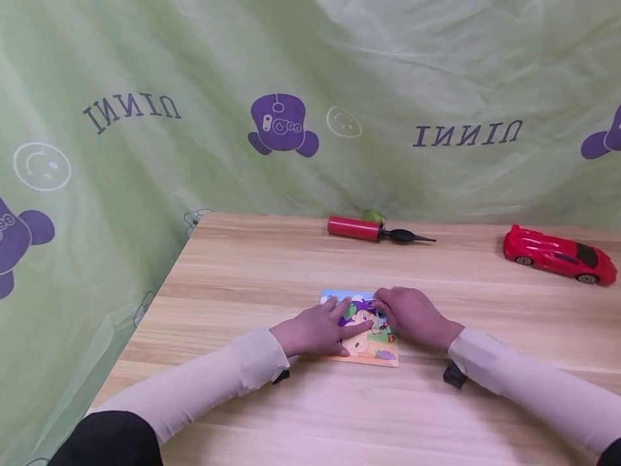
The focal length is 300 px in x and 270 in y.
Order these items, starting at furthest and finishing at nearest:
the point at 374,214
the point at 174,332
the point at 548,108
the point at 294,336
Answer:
the point at 374,214 > the point at 174,332 > the point at 548,108 > the point at 294,336

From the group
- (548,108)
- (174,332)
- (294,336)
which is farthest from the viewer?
(174,332)

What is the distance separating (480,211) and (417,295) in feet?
1.052

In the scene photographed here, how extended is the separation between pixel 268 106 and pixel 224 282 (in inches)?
15.64

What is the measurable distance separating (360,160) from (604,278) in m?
0.537

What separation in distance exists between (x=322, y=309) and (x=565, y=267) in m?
0.486

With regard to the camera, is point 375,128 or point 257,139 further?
point 257,139

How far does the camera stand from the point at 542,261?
582 mm

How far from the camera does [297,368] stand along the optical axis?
0.508 m

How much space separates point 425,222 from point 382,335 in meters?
0.330

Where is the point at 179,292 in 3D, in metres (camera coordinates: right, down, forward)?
(-0.273, 0.137, 0.640)

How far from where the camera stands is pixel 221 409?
49.0 centimetres

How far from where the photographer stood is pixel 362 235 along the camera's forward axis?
70.0 cm

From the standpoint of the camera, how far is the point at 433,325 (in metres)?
0.451

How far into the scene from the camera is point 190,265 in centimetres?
69.0

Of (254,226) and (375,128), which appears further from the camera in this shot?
(254,226)

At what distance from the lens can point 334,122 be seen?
0.551m

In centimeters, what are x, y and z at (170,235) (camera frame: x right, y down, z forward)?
(-34.2, 0.6, 75.2)

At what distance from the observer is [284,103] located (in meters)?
0.529

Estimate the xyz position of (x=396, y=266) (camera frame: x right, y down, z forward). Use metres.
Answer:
(0.186, 0.081, 0.637)

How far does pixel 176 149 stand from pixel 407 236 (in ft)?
1.790

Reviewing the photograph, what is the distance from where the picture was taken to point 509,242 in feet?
1.993
